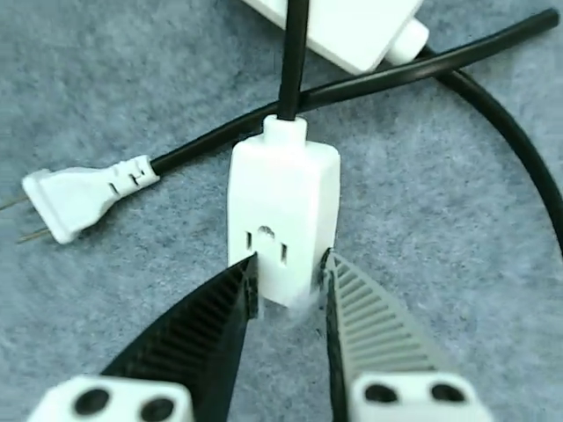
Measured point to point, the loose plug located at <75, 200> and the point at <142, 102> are 3.6 cm apart.
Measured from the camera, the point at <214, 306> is 10.1 cm away.
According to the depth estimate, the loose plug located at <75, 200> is 11.5 cm from the camera.
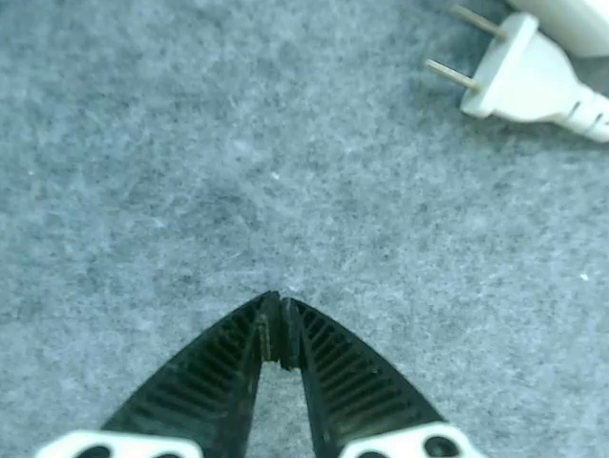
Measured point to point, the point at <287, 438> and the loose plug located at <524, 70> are 12.5 cm apart.
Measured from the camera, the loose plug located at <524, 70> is 9.8 cm away.
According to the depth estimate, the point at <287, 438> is 14.0 cm from the camera.
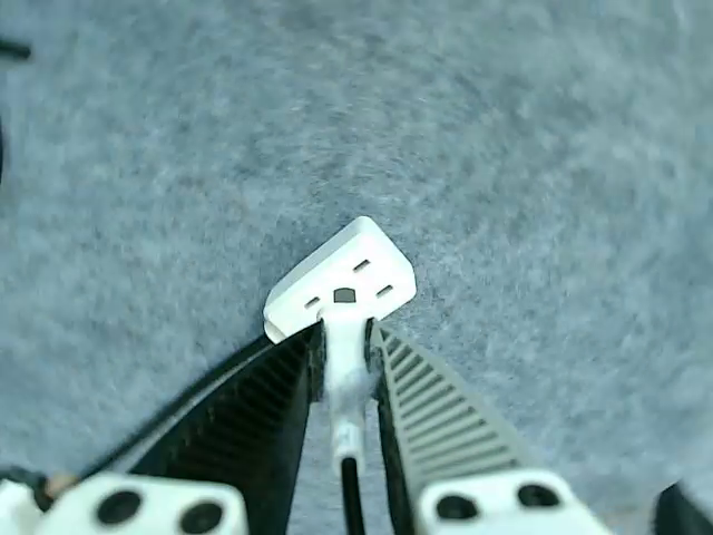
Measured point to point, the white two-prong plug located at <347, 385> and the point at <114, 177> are 11.0 cm apart.
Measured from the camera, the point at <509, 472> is 7.9 cm away.
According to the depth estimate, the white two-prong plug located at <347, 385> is 12.5 cm from the camera.
